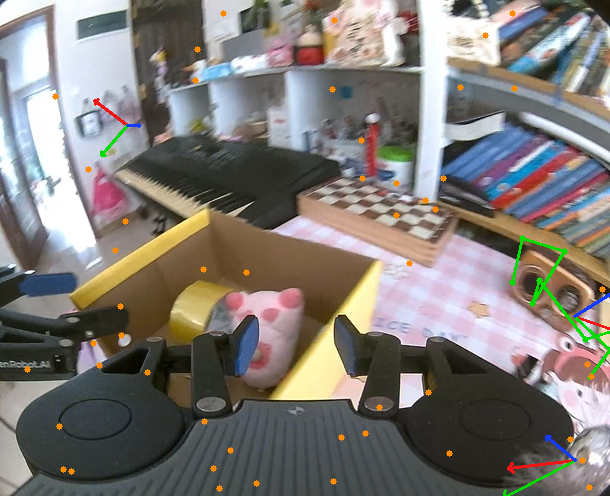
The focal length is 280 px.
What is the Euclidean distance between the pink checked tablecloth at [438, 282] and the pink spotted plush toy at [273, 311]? 0.259 metres
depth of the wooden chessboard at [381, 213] 0.468 metres
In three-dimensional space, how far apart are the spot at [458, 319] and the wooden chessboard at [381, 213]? 0.222 metres
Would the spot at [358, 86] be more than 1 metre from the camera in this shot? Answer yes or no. No
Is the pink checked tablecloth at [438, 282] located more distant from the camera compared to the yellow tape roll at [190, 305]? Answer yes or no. Yes
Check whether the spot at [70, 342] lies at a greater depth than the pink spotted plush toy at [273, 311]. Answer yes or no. No
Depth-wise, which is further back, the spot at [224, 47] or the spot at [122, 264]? The spot at [224, 47]
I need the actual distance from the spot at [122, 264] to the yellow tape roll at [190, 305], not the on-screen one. 0.093 metres
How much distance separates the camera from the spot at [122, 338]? 0.291 metres
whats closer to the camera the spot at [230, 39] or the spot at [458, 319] The spot at [458, 319]
